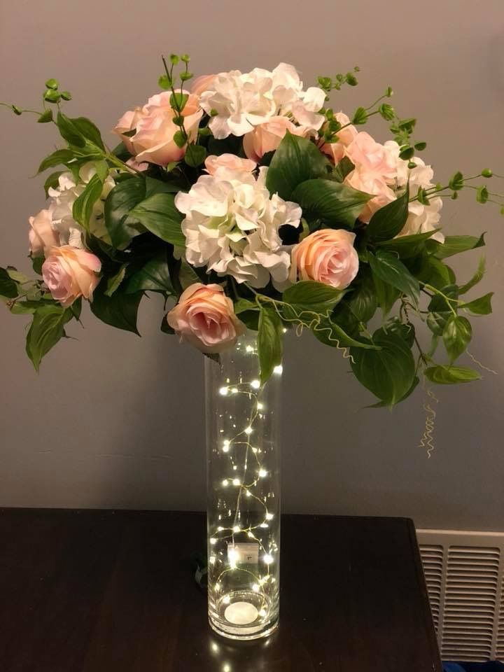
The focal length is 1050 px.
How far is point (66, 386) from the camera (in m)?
1.941
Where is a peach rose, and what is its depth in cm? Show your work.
Location: (159, 129)
Edge pixels: (127, 148), (199, 105)
Apparent span = sqrt((199 - 127)**2 + (148 - 105)**2) = 84 px
Physical span ~ 10.3 cm
Depth = focal length * physical span / apparent span = 1050 * 10.3 / 84 = 128.8 cm
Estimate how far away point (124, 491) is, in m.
1.998
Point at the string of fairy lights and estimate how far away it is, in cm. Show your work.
Location: (246, 491)
Edge pixels: (246, 346), (259, 617)
Apparent span = sqrt((259 - 246)**2 + (617 - 346)**2) = 271 px
Physical span ~ 38.9 cm
Depth = focal length * physical span / apparent span = 1050 * 38.9 / 271 = 150.7 cm
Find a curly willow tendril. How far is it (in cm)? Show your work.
Location: (308, 323)
Edge pixels: (256, 293), (354, 360)
Apparent span = sqrt((354 - 256)**2 + (360 - 293)**2) = 119 px
Physical span ~ 14.4 cm
Depth = focal length * physical span / apparent span = 1050 * 14.4 / 119 = 127.1 cm
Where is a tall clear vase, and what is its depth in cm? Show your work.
Location: (243, 493)
Edge pixels: (241, 338), (245, 638)
Apparent span = sqrt((245 - 241)**2 + (638 - 338)**2) = 300 px
Physical span ~ 43.3 cm
Depth = focal length * physical span / apparent span = 1050 * 43.3 / 300 = 151.6 cm
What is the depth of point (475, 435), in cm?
192.2
